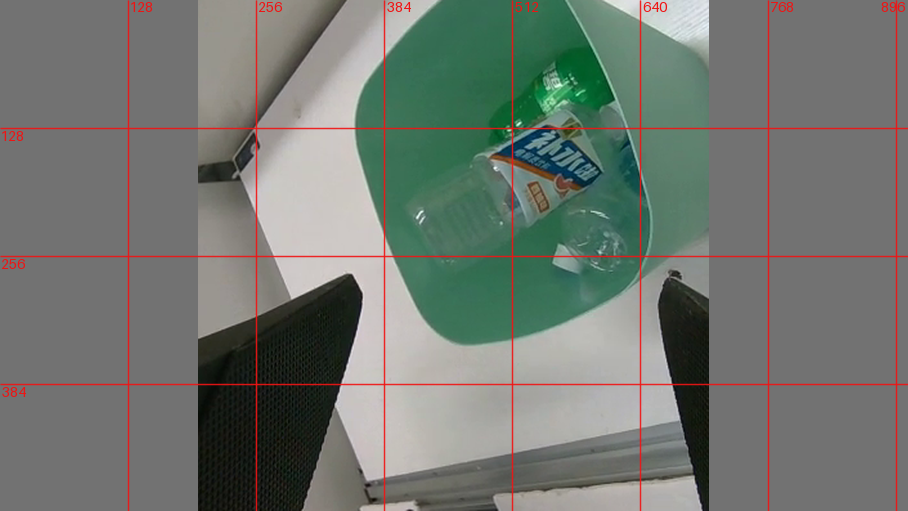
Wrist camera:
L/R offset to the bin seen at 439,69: left: 65 mm
